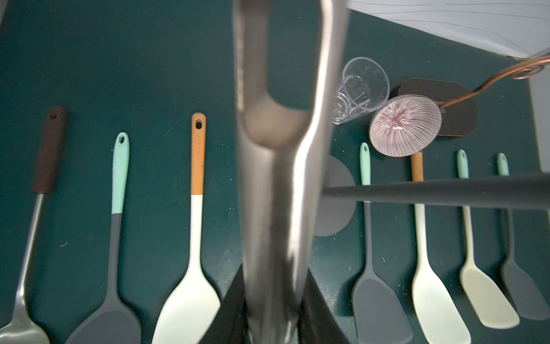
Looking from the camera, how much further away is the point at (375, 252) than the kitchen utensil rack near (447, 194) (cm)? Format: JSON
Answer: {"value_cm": 22.1}
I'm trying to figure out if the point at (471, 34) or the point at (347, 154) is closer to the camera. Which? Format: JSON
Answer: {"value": "point at (347, 154)"}
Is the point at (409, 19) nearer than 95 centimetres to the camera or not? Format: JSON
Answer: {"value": true}
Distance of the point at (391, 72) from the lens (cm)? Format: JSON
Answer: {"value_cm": 42.8}
